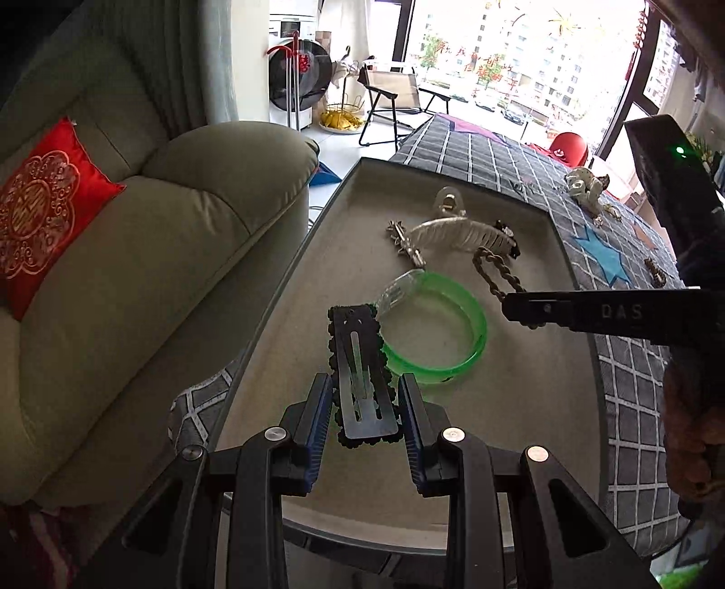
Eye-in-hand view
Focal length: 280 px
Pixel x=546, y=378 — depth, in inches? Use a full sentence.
From the lens, pixel x=546, y=378 is about 6.4in away.
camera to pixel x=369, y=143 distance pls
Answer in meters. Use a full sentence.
Pixel x=369, y=143 has a depth from the camera of 1.548m.
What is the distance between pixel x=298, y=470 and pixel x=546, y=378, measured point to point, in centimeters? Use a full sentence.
The direct distance between pixel x=298, y=470 and pixel x=546, y=378 works out to 17.4cm.
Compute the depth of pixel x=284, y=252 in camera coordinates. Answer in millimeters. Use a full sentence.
The distance between the lens and pixel x=284, y=252 is 531mm.
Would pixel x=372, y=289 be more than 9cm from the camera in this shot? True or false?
True
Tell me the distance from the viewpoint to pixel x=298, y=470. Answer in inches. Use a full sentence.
From the viewpoint of this photo, pixel x=298, y=470 is 2.7in away.
